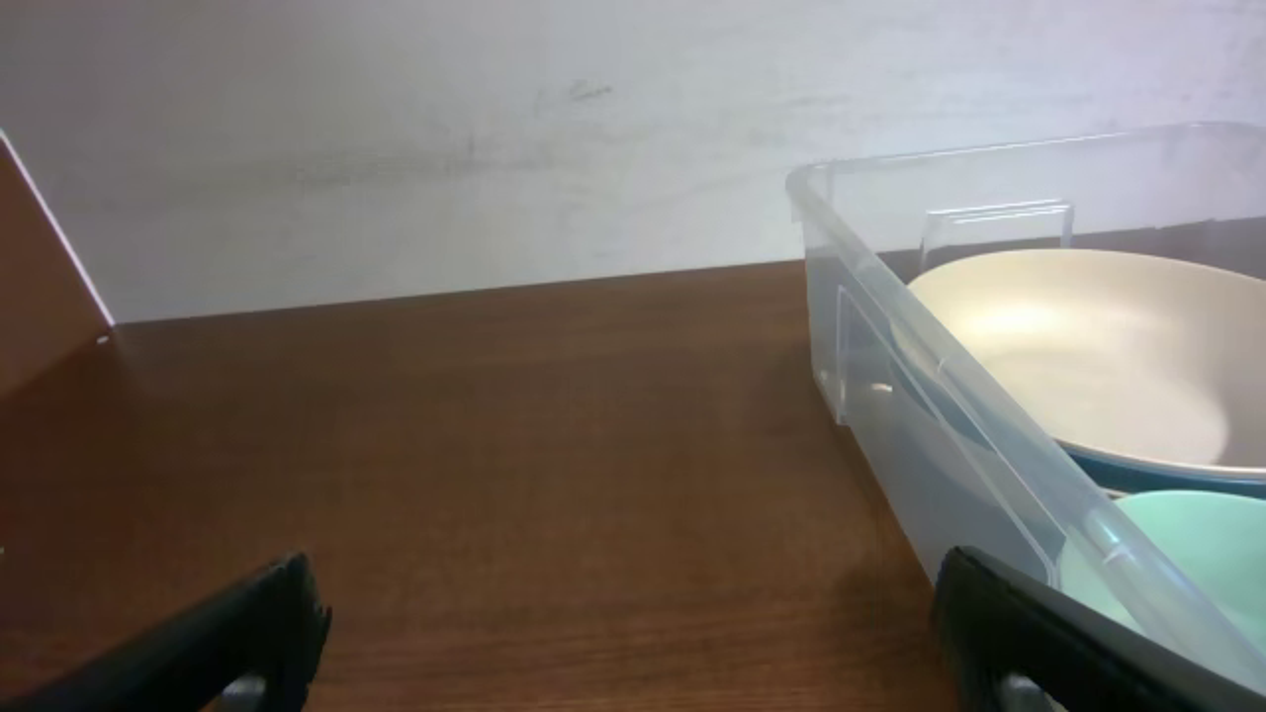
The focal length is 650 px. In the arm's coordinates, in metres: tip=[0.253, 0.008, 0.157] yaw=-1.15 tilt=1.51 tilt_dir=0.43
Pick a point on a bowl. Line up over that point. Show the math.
Bowl: pixel (1114, 335)
Spot straight below the gripper: below the picture
Error right in the picture: about 0.268 m
Error up in the picture: about 0.264 m
Picture right, in the arm's axes = (cos(yaw), sin(yaw)) = (cos(-1.15), sin(-1.15)) = (0.408, -0.913)
Picture up, in the arm's axes = (-sin(yaw), cos(yaw)) = (0.913, 0.408)
Move = error right * picture right + error up * picture up = 0.268 * (0.408, -0.913) + 0.264 * (0.913, 0.408) = (0.350, -0.137) m
Goal = tip + move = (0.253, 0.008) + (0.350, -0.137) = (0.603, -0.129) m
Distance to move = sqrt(0.350^2 + (-0.137)^2) = 0.376 m
Lined up before moving (within 0.02 m)? 0.376 >= 0.02, so no
